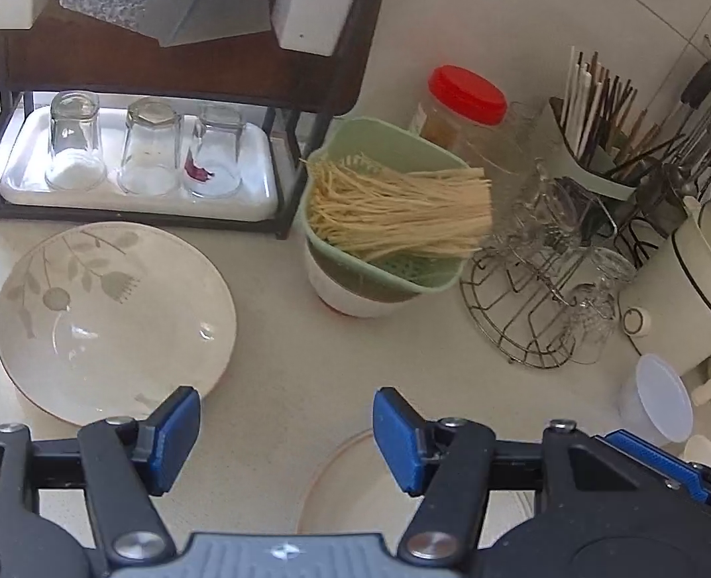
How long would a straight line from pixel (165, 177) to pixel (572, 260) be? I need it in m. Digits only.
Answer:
0.43
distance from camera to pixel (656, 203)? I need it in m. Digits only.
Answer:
0.70
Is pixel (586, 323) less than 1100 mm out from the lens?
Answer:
yes
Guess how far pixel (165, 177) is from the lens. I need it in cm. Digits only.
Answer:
45
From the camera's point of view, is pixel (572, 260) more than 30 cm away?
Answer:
yes
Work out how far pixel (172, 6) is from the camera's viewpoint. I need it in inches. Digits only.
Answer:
11
